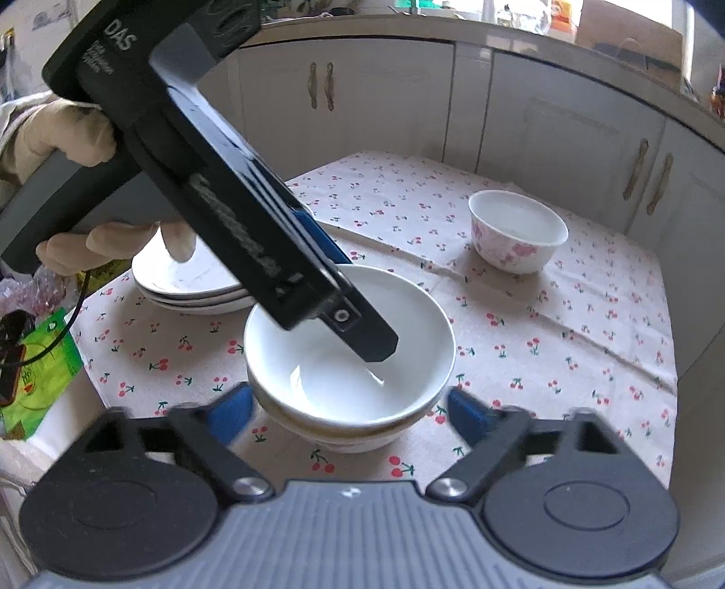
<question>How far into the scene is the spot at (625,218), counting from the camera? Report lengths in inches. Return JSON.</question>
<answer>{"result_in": 20.7}</answer>
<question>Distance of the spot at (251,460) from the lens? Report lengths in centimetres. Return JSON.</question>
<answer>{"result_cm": 18.8}</answer>
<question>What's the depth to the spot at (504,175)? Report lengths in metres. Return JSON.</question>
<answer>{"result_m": 0.665}</answer>
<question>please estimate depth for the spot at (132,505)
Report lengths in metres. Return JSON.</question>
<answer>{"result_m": 0.044}</answer>
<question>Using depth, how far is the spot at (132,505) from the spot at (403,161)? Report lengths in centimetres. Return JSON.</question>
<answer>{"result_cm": 59.4}</answer>
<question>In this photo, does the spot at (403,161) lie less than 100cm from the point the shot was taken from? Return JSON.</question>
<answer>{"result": true}</answer>
